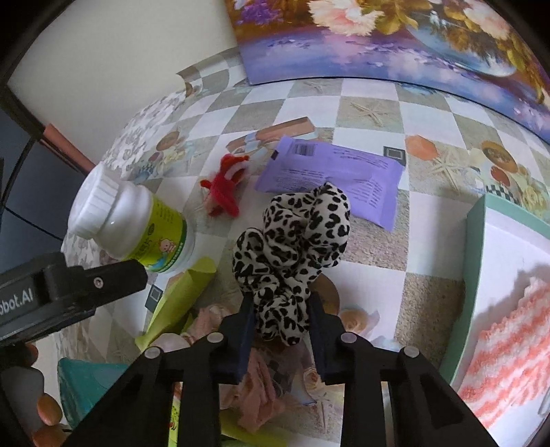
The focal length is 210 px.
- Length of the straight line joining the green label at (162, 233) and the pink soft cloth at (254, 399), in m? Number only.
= 0.123
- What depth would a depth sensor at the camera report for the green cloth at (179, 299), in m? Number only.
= 0.110
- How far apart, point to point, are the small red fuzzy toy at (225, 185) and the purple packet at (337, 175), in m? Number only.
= 0.086
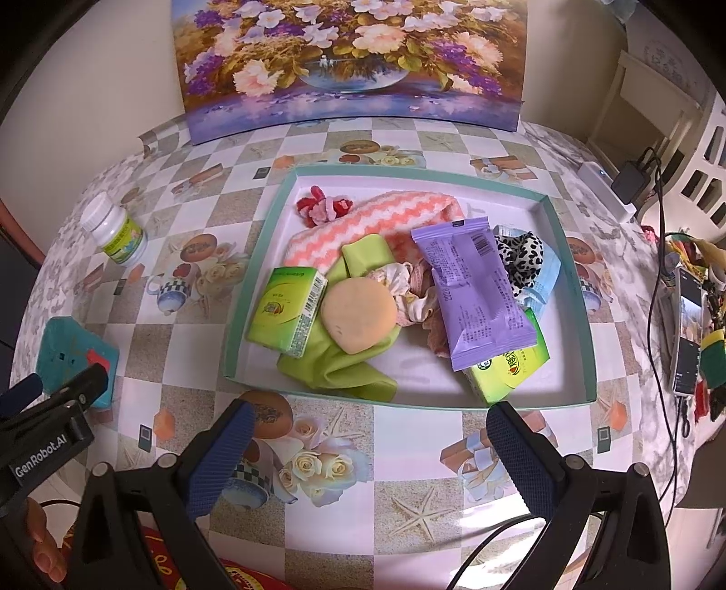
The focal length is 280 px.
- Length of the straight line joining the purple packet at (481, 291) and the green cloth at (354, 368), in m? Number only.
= 0.101
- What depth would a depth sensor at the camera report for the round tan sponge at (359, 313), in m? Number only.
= 0.181
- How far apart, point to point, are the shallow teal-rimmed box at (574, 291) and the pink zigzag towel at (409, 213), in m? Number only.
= 0.173
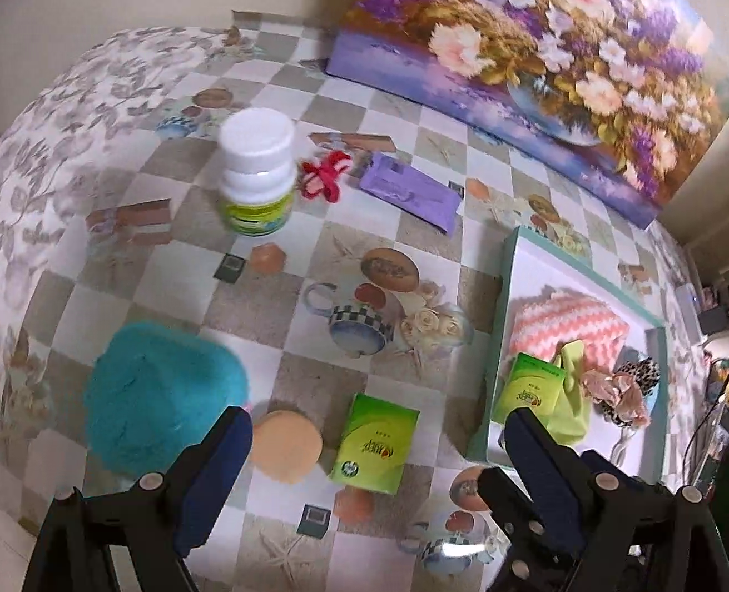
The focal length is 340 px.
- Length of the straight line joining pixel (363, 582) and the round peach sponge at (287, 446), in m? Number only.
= 0.124
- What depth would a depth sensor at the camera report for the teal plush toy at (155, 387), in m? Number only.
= 0.136
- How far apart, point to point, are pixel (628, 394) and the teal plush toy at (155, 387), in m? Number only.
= 0.365
